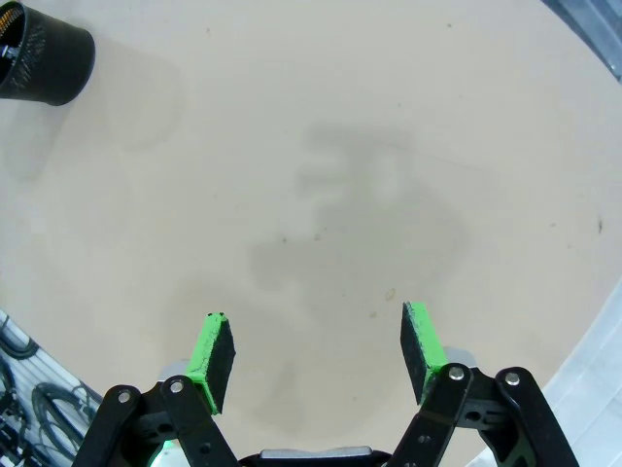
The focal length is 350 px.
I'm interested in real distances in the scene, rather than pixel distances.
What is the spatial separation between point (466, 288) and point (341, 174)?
148mm

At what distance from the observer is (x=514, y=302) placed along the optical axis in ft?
0.95

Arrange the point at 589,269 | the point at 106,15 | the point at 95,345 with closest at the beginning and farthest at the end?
the point at 106,15
the point at 589,269
the point at 95,345

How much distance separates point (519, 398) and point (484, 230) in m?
0.22

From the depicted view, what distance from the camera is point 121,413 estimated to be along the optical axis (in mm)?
80

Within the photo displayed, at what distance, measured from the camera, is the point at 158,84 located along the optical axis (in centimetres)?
25.7

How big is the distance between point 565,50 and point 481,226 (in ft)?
0.65

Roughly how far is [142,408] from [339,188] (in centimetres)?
21.8

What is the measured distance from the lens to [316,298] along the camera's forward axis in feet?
0.96

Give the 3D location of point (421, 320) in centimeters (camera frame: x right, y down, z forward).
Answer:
(3.9, 2.9, 11.9)

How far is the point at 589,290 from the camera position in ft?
0.94

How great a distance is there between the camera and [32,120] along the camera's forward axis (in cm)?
26.3

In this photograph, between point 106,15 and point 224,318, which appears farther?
point 106,15

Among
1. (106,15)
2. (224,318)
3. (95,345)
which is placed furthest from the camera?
(95,345)

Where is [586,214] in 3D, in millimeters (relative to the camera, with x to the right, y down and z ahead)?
(269, -25, 269)

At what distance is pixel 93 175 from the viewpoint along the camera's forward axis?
0.28m

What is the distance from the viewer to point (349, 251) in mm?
284

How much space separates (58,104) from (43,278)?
0.18 metres

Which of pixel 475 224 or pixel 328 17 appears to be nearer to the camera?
pixel 328 17

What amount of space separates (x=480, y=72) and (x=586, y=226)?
0.18 meters

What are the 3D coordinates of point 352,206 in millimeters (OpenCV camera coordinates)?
(32, -26, 276)

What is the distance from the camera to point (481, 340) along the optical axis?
30.0cm
